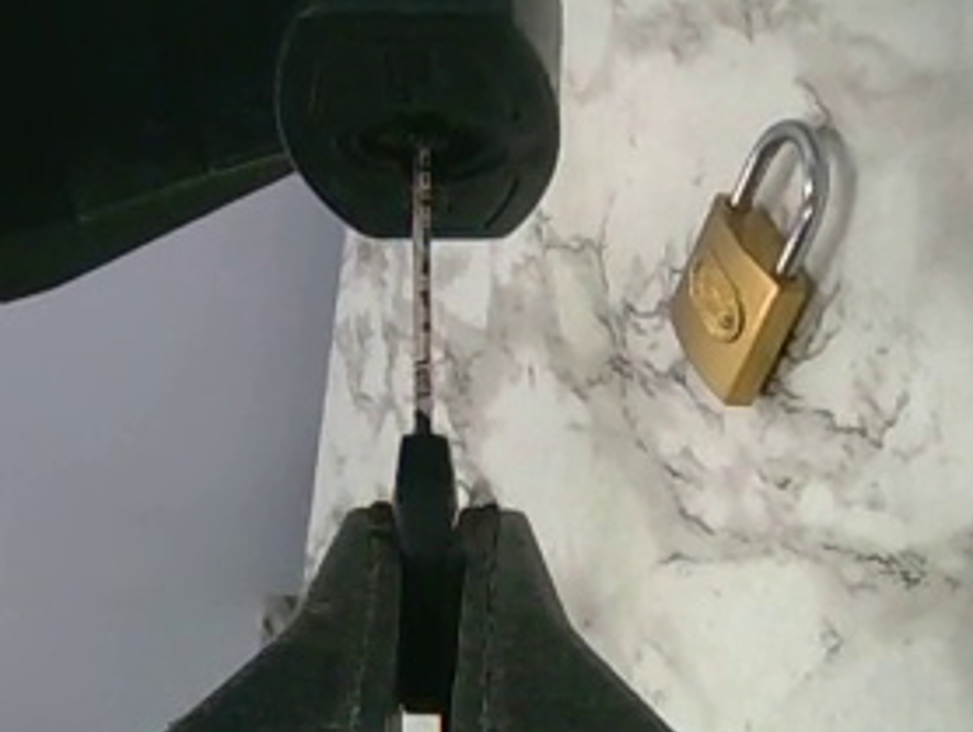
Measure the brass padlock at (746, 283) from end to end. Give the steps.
Physical size ≈ 5.8 cm
Endpoints: (705, 379), (812, 131)
Size in pixels = √((812 - 705)² + (379 - 131)²) = 270 px
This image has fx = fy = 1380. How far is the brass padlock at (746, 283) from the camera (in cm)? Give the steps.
Depth = focal length × physical size / size in pixels = 1380 × 5.8 / 270 = 29.6 cm
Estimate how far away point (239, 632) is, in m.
0.749
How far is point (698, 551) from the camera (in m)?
0.319
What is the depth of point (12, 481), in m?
0.688
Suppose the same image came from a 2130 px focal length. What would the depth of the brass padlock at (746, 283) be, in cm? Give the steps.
Depth = focal length × physical size / size in pixels = 2130 × 5.8 / 270 = 45.8 cm
